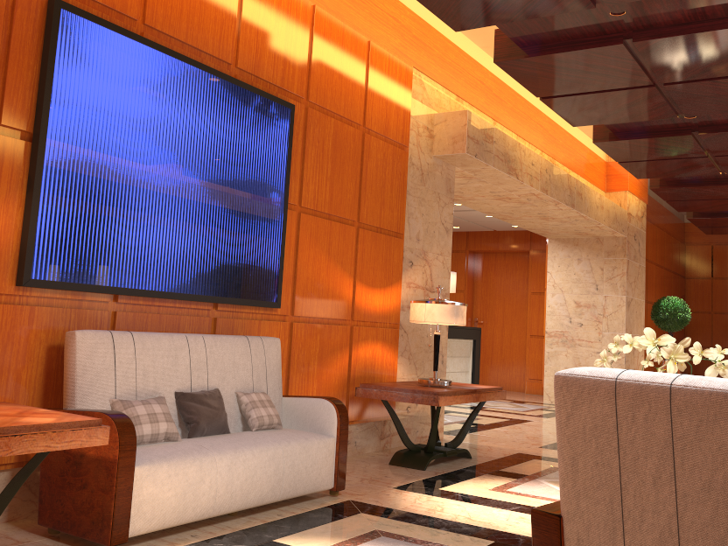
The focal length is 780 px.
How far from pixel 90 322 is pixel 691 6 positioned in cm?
444

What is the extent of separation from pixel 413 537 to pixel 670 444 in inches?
93.9

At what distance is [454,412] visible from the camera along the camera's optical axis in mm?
10357

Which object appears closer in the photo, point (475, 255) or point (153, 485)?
point (153, 485)

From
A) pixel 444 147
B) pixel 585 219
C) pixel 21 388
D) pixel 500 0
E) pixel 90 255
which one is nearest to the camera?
pixel 21 388

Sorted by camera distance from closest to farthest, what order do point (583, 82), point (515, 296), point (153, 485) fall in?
point (153, 485)
point (583, 82)
point (515, 296)

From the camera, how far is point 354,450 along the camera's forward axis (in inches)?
252

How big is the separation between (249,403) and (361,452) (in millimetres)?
2154

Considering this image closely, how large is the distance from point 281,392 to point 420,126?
3.32 m

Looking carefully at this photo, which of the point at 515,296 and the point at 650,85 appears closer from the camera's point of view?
the point at 650,85

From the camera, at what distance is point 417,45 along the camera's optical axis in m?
7.21

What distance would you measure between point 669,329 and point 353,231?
9.79m

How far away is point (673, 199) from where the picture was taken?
11922 millimetres

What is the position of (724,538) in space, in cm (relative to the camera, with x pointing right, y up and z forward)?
(80, -59, 176)

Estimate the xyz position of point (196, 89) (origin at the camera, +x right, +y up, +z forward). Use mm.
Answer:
(-1021, 1117, 4658)

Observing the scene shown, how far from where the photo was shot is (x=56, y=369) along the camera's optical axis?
3941 mm

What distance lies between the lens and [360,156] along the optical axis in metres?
6.33

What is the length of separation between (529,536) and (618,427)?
95.5 inches

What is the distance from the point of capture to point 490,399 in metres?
6.41

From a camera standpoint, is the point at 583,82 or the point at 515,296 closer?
the point at 583,82

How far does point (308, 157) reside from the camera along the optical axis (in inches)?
225

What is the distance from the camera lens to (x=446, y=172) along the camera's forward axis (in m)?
7.79

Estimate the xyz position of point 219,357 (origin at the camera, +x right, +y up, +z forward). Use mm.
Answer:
(-844, -490, 4541)
